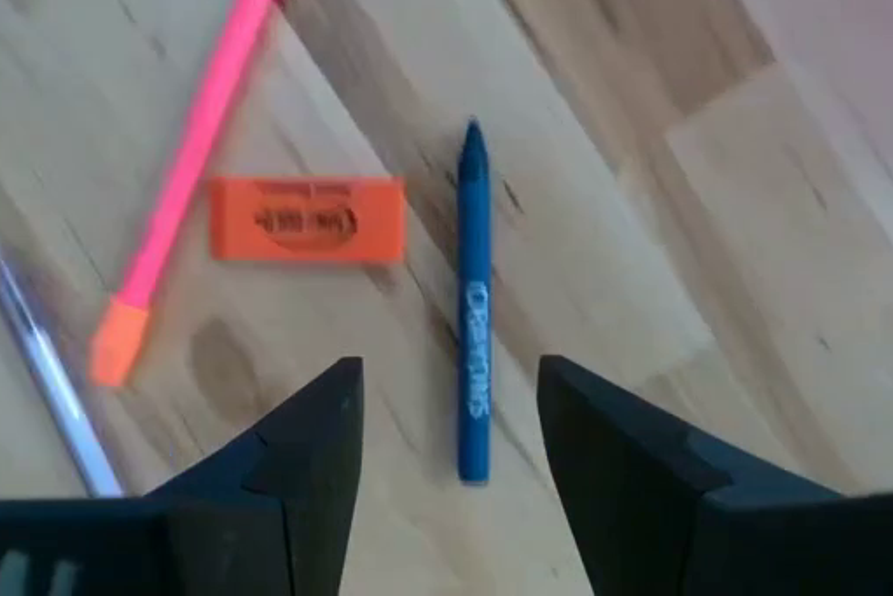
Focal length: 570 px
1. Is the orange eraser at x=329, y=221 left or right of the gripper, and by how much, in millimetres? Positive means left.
+29
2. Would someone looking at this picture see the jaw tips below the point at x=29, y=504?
no
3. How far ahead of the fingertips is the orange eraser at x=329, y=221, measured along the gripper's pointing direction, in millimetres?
41
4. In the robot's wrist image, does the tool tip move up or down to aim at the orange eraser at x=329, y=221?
up
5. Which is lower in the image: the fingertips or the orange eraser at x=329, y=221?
the fingertips
